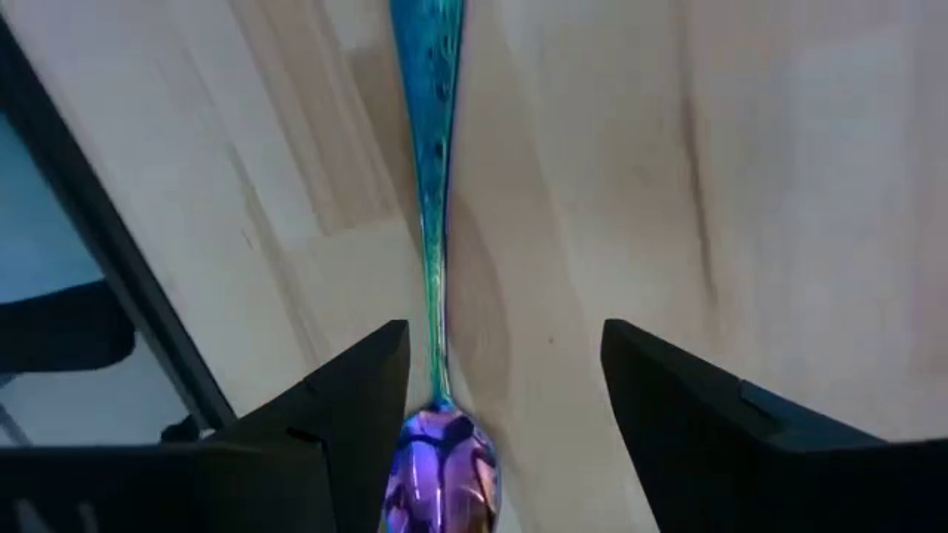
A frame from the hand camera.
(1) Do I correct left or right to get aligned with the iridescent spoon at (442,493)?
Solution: It's left for the iridescent spoon at (442,493).
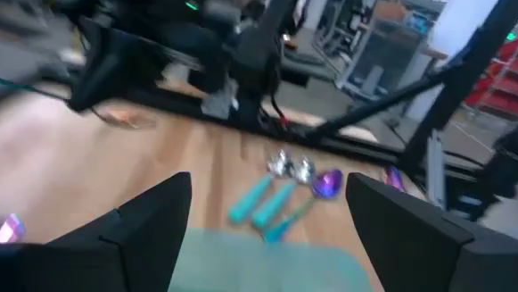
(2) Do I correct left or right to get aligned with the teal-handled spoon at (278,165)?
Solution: It's right for the teal-handled spoon at (278,165).
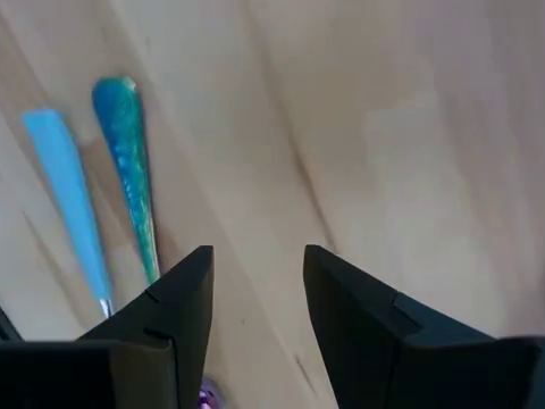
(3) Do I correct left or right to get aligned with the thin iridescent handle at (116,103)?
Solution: It's left for the thin iridescent handle at (116,103).
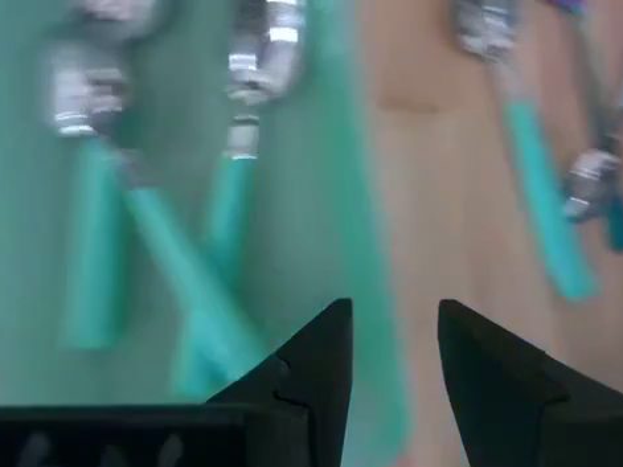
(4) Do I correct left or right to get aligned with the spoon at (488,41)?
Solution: It's right for the spoon at (488,41).
